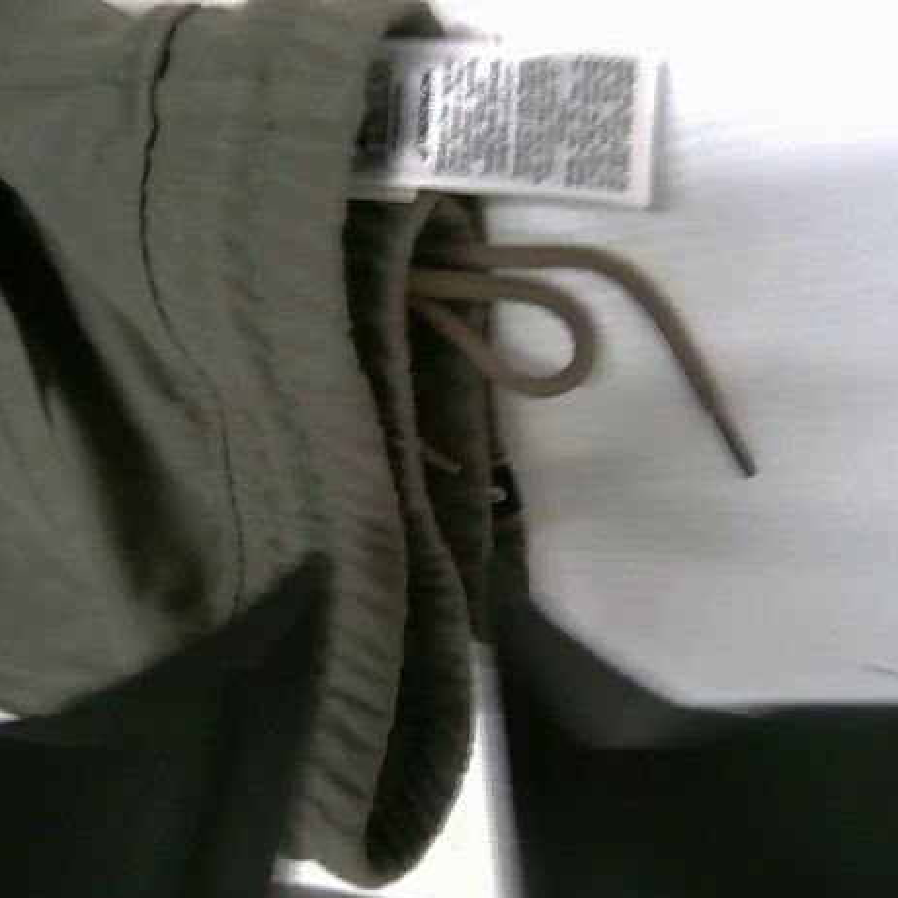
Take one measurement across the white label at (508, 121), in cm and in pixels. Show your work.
Actual size ≈ 2.9 cm
Opposite edges: (505, 197), (511, 50)
Apparent size = √((511 - 505)² + (197 - 50)²) = 147 px
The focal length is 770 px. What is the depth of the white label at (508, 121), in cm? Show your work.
Depth = focal length · actual size / apparent size = 770 · 2.9 / 147 = 15.2 cm
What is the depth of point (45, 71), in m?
0.151
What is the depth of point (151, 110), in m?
0.143
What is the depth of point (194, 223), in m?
0.144
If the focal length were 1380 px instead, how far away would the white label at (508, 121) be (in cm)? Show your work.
Depth = focal length · actual size / apparent size = 1380 · 2.9 / 147 = 27.2 cm
